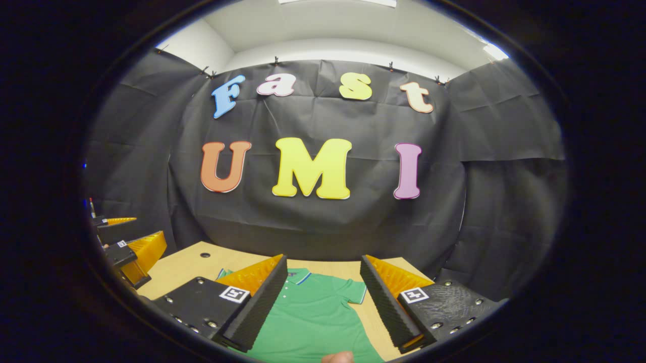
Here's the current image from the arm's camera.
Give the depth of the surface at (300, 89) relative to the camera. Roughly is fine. About 787 millimeters.
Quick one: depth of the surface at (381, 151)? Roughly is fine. About 754 millimeters.
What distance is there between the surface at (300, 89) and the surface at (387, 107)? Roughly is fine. About 521 millimeters.
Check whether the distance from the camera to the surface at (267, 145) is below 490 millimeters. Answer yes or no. No.
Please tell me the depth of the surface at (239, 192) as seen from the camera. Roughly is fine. About 714 millimeters.
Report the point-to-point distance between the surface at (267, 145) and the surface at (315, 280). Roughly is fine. About 714 millimeters.
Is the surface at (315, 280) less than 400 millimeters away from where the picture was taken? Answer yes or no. No.
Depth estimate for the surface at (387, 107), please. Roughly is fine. About 799 millimeters.
